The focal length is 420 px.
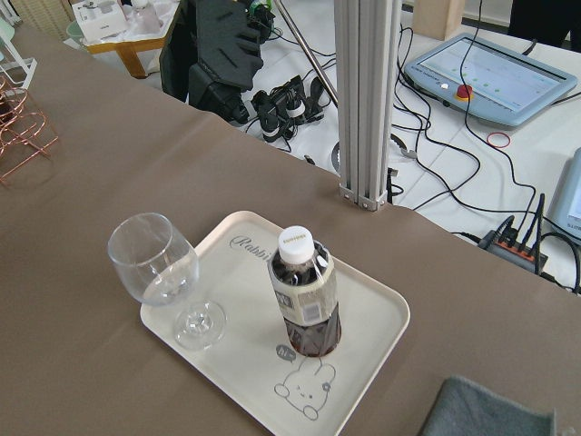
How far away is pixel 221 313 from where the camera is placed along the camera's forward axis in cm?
55.3

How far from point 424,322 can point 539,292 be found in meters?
0.150

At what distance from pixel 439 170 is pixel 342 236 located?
31.3 cm

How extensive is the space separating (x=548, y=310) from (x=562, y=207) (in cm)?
26.0

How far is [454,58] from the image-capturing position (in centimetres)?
96.7

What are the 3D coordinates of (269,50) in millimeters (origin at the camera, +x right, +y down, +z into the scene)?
(-61, -452, 1141)

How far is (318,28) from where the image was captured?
1.183 meters

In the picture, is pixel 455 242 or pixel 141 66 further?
pixel 141 66

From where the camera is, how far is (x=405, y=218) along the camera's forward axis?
2.013ft

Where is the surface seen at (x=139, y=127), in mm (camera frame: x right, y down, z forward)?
(-300, -176, 828)

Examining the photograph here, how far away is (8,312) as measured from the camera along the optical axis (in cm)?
59.9

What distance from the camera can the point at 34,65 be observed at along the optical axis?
1.024 metres

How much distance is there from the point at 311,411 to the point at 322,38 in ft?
3.214

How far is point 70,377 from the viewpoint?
52.9 cm

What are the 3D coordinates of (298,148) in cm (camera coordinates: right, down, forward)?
(1.4, -14.4, 88.7)

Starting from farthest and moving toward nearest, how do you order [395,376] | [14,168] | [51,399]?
[14,168], [51,399], [395,376]

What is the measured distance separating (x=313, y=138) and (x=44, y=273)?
55.8 cm

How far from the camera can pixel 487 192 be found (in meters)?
0.761

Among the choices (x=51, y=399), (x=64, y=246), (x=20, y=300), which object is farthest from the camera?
(x=64, y=246)

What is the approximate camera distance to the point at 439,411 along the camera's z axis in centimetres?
44.1

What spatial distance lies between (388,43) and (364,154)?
0.533ft

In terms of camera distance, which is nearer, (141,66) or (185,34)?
(185,34)

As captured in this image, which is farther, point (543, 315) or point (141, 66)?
point (141, 66)
